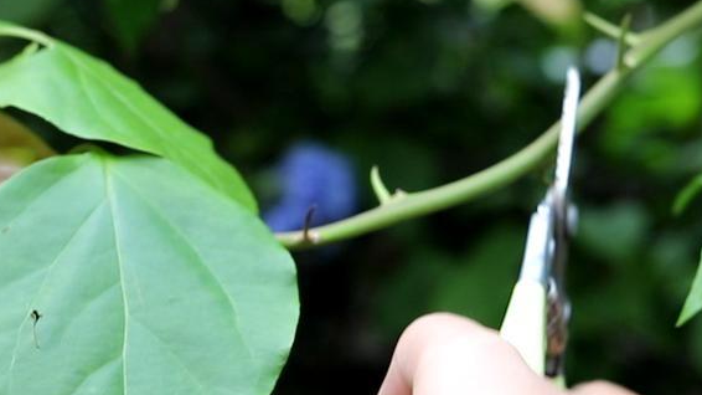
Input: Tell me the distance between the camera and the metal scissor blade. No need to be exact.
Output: 0.61 metres
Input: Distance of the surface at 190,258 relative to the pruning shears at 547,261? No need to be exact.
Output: 0.11 metres
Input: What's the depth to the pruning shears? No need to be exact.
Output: 0.60 metres
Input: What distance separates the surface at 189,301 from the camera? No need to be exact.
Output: 0.56 metres
